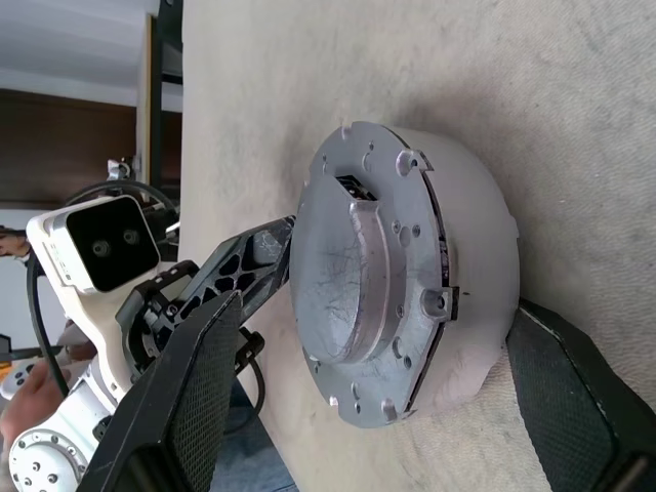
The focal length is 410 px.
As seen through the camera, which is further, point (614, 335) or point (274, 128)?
point (274, 128)

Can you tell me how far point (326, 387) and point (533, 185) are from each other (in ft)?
0.29

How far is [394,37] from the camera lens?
0.17 m

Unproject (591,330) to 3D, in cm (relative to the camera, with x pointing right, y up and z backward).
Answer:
(6.6, -2.1, -9.8)

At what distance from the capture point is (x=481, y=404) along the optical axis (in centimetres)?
12.4

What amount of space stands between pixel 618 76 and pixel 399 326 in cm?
7.6

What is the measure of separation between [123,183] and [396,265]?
0.19m

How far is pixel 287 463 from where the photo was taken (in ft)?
0.88

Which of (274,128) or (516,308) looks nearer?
(516,308)

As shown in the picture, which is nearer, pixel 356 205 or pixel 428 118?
pixel 356 205

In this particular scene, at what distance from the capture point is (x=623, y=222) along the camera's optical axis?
9.1 cm

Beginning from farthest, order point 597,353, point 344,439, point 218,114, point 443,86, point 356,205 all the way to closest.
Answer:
point 218,114
point 344,439
point 443,86
point 356,205
point 597,353

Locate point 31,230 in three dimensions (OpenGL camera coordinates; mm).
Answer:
(-137, 7, -189)

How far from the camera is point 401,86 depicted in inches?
6.39

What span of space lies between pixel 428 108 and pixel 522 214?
5.7 centimetres

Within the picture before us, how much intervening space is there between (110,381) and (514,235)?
0.19 meters

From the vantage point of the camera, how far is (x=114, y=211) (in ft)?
0.66

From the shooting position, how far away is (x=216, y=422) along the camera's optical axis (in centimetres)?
7.7

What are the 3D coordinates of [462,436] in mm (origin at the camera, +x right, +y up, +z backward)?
(46, -63, -132)

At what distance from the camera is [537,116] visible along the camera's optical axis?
109 mm

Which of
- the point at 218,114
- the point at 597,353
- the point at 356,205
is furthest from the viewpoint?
the point at 218,114

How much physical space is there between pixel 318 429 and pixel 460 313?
172mm

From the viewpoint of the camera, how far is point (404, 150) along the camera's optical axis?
0.09 m
